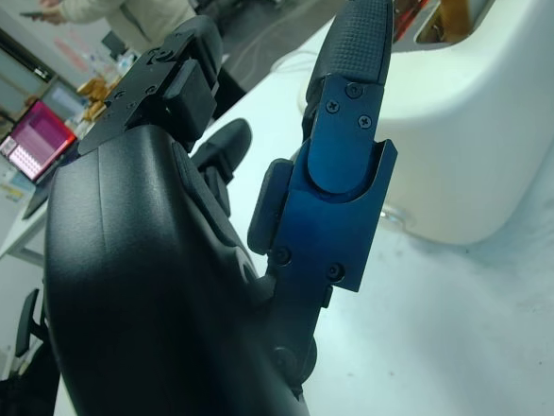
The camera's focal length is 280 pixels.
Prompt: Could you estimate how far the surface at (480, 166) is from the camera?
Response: 17 cm

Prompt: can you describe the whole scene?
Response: a mostly black robotic hand fills the left and middle of the view, held over a white tabletop with a rounded white appliance at the upper right. in the blurry background there's a laptop with a pinkish screen, some clutter on a table, and part of a person in a light top. the view is tilted.

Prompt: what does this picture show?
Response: a black robot hand with a bluish metal thumb piece reaching over a white table, next to a rounded white appliance that looks like a toaster.

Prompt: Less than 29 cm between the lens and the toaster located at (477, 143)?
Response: yes

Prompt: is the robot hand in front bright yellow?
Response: no, it's mostly black

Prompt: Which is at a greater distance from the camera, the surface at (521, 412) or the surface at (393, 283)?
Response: the surface at (393, 283)

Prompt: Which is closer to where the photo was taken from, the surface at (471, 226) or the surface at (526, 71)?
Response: the surface at (526, 71)

